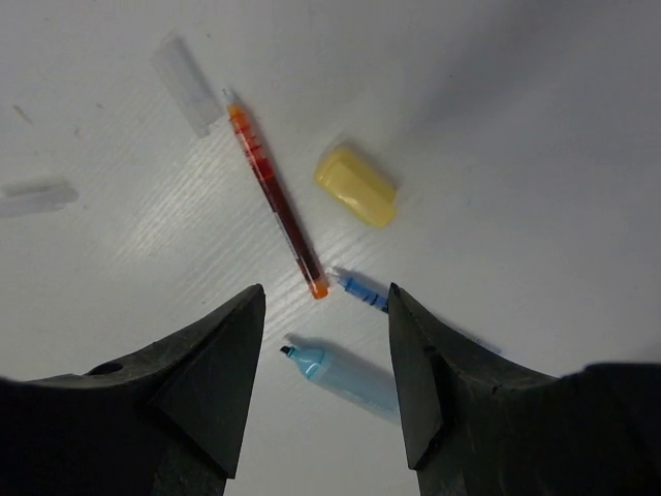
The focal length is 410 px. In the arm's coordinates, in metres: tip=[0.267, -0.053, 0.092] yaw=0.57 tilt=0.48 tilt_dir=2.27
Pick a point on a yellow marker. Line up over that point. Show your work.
Yellow marker: at (343, 175)
Going straight down, the gripper lands at: (341, 220)
Offset right in the image ≈ 0.002 m
Offset up in the image ≈ 0.029 m
Image right, in the arm's axes = (cos(yaw), sin(yaw)) = (cos(0.57), sin(0.57)) = (0.842, 0.540)
Image up, in the arm's axes = (-sin(yaw), cos(yaw)) = (-0.540, 0.842)
Move = offset right * image right + offset up * image up = 0.002 * (0.842, 0.540) + 0.029 * (-0.540, 0.842) = (-0.014, 0.025) m
Target = tip + move = (0.267, -0.053) + (-0.014, 0.025) = (0.253, -0.028) m
Length of the move = sqrt((-0.014)^2 + 0.025^2) = 0.029 m
Lined up before moving (within 0.02 m)? 0.029 >= 0.02, so no
